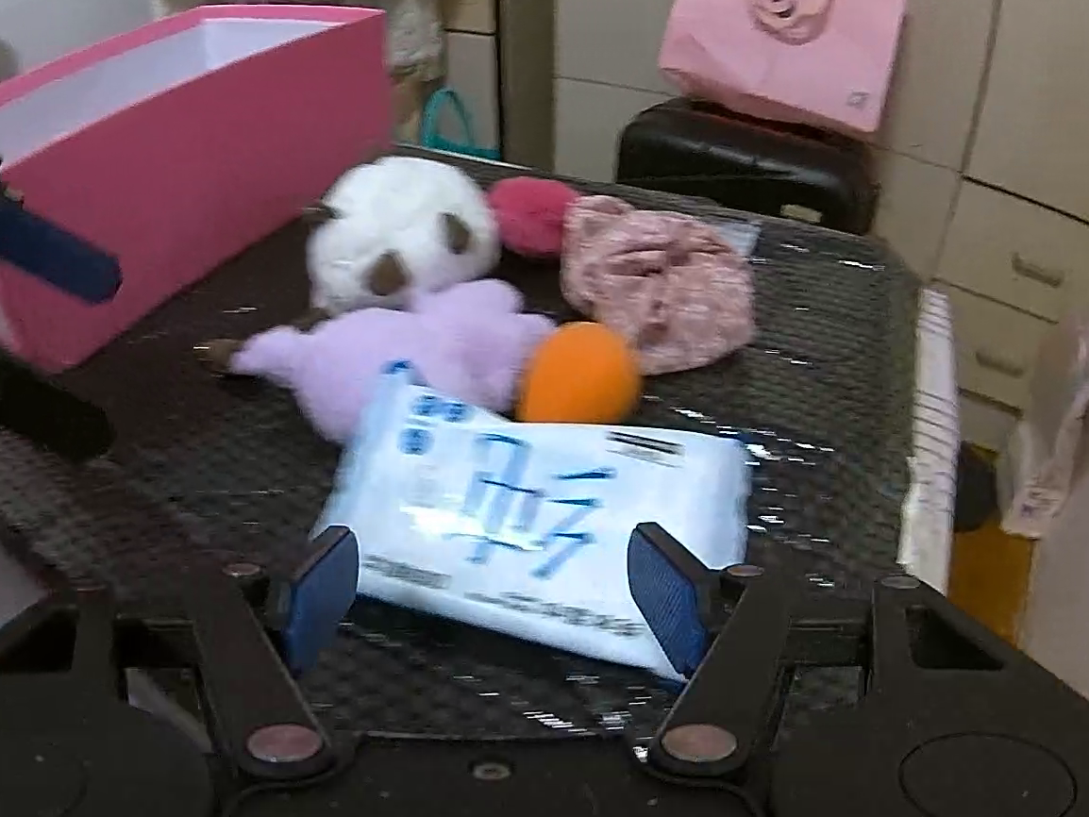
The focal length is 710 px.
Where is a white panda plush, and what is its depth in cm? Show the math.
Location: (397, 228)
Edges: (309, 242), (493, 218)
Apparent size = sqrt((493 - 309)^2 + (242 - 218)^2) = 186 px
Physical size ≈ 8.0 cm
Depth = focal length * physical size / apparent size = 710 * 8.0 / 186 = 30.5 cm
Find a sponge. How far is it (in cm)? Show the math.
Location: (581, 377)
Edges: (528, 371), (640, 374)
Apparent size = sqrt((640 - 528)^2 + (374 - 371)^2) = 112 px
Physical size ≈ 4.0 cm
Depth = focal length * physical size / apparent size = 710 * 4.0 / 112 = 25.4 cm
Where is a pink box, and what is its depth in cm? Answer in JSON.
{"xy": [177, 139], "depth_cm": 31.4}
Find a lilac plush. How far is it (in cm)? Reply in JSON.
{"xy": [471, 343], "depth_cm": 26.5}
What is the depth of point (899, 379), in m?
0.288
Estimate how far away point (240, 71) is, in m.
0.329
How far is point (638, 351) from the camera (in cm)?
27.6
